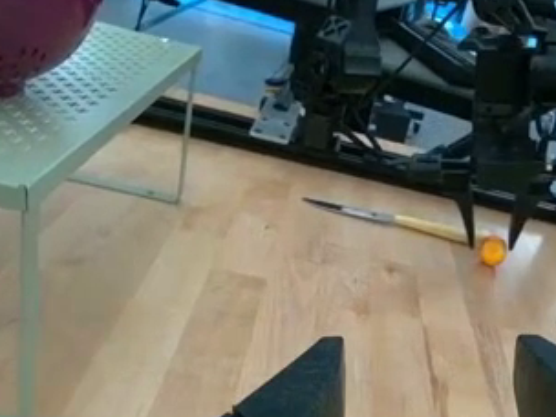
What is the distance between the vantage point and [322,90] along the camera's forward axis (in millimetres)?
752

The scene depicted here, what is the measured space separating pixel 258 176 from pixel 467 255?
0.26m

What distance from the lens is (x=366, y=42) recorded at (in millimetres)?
717

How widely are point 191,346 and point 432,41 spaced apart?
947 millimetres

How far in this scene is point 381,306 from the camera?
1.687ft

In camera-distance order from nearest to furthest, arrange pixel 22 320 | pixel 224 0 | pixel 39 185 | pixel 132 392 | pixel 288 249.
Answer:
pixel 39 185 < pixel 22 320 < pixel 132 392 < pixel 288 249 < pixel 224 0

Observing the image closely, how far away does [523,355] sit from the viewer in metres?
0.09

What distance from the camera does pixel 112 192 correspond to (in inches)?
24.25

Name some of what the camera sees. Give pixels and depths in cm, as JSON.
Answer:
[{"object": "slim yellow-handled knife", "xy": [381, 218], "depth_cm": 66.9}]

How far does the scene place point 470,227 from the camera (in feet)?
2.02

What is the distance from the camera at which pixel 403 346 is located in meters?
0.47

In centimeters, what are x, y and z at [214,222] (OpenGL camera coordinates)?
(-5.9, -1.4, -59.8)

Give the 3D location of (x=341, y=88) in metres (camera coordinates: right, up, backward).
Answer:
(0.079, 0.146, -0.735)

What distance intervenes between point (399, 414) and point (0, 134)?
0.29m

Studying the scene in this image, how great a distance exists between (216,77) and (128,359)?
9.386 ft

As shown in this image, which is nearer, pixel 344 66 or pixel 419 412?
pixel 419 412

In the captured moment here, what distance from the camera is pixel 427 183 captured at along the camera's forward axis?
762 mm

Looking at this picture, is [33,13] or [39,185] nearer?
[39,185]
